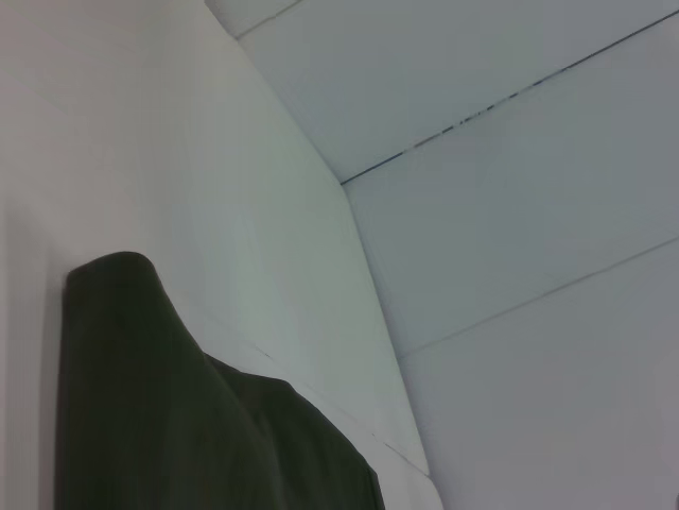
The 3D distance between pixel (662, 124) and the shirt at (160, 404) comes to 94.0 cm.
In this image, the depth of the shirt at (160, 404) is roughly 30.7 cm.
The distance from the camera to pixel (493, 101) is 113.7 cm.
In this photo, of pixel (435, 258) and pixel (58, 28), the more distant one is pixel (435, 258).
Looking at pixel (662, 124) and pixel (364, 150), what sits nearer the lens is pixel (662, 124).
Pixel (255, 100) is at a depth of 90.2 cm.
